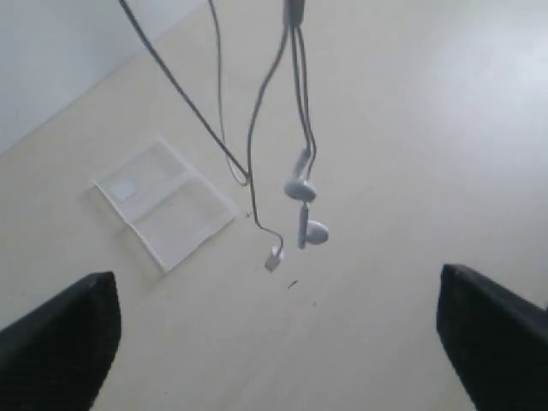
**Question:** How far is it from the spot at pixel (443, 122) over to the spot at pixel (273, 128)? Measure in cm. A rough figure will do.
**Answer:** 23 cm

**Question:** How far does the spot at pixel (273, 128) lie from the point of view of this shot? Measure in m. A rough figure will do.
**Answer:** Somewhere near 0.60 m.

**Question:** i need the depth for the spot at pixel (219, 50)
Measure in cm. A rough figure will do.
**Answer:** Roughly 71 cm.

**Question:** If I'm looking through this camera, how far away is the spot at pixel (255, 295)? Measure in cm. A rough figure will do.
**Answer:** The spot at pixel (255, 295) sits about 46 cm away.

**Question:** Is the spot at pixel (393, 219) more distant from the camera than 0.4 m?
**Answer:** Yes

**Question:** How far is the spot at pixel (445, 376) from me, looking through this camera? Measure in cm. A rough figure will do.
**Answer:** Roughly 39 cm.

